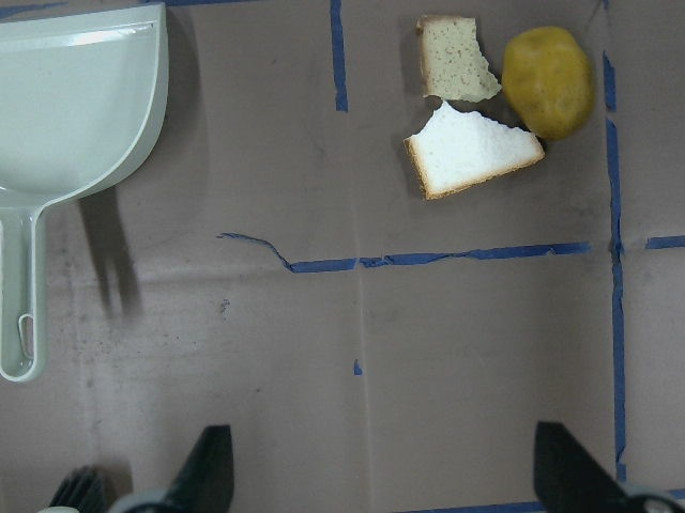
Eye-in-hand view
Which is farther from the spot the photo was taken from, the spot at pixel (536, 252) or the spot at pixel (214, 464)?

the spot at pixel (536, 252)

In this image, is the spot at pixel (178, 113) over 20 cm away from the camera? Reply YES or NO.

YES

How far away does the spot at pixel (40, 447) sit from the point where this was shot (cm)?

about 45.3 cm

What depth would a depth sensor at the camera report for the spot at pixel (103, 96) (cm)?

about 42.9 cm

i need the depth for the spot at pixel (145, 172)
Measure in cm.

about 43.7 cm

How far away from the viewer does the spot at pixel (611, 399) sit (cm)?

about 45.5 cm

